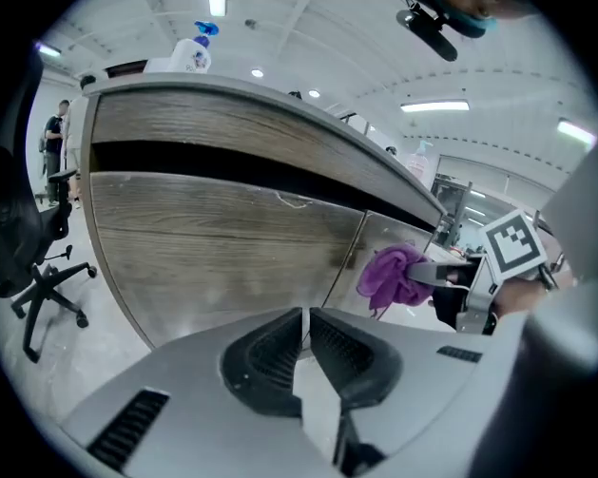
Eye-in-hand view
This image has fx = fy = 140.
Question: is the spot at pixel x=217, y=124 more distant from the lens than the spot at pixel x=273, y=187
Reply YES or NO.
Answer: NO.

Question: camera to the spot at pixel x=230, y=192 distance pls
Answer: 133 millimeters.

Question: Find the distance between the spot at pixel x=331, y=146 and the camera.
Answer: Its depth is about 146 millimeters.

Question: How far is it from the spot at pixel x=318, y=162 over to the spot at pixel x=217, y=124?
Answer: Looks like 110 millimeters.

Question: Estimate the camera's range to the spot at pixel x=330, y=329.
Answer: It's about 82 millimeters away.

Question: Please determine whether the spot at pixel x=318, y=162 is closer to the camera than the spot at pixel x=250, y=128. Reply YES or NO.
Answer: NO.

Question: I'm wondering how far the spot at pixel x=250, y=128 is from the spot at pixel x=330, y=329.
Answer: Around 176 millimeters, point to point.

